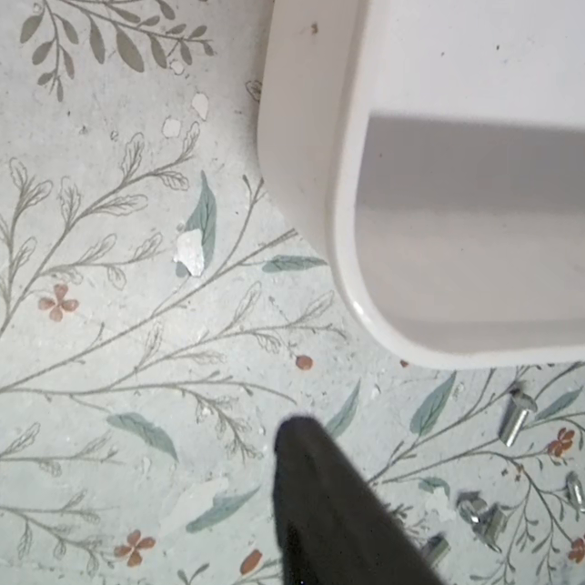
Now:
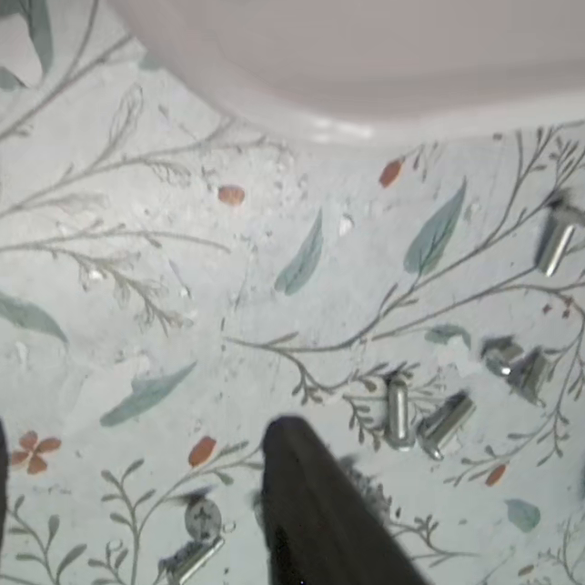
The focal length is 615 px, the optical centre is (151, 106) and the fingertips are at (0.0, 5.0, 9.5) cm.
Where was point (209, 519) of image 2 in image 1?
out of view
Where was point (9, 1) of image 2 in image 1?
[194, 221]
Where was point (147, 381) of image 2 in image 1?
[224, 498]
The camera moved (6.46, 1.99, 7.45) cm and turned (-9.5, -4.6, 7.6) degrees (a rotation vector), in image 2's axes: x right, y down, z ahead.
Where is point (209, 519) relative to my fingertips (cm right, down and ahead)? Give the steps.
In image 1: out of view, so can't triangulate
Depth by eye ≈ 19.8 cm
Right of the camera ≈ 1.9 cm
Down from the camera ≈ 12.5 cm
Offset = (right, down, depth) − fingertips = (1.9, 12.5, 19.8) − (0.0, 5.0, 9.5) = (1.9, 7.5, 10.3) cm
Between the fingers? no
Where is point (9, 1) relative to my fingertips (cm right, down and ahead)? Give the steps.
In image 1: (194, 221)
Lens distortion: small
Without the rotation = (194, 221) rotated by (9.5, 4.6, -7.6) degrees = (251, 109)
Shift in x = 251 − 9 = 242 px
Pixels from centre = 251 − 151 = 100 px
Depth = (focal length × move right − pixels from centre × move ahead) ÷ shift = (615 × 6.46 − 100 × 7.45) ÷ 242 = (3972.9 − 745) ÷ 242 = 3227.9 ÷ 242 = 13.3 cm
Right of the camera ≈ -3.1 cm
Down from the camera ≈ -2.1 cm
Offset = (right, down, depth) − fingertips = (-3.1, -2.1, 13.3) − (0.0, 5.0, 9.5) = (-3.1, -7.1, 3.8) cm
Between the fingers? no
